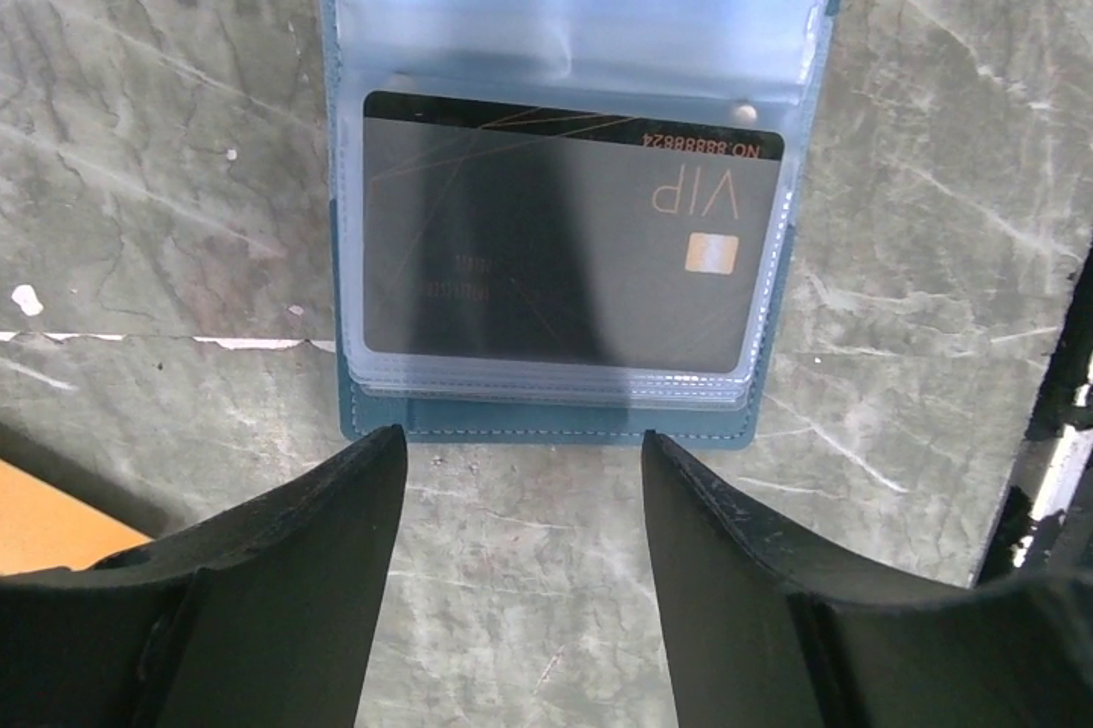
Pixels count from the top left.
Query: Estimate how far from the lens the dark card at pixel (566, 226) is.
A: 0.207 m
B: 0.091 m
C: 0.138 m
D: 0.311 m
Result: C
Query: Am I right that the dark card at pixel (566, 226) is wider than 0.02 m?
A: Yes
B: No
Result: A
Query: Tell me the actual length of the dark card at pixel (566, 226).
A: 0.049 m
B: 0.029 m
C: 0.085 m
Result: C
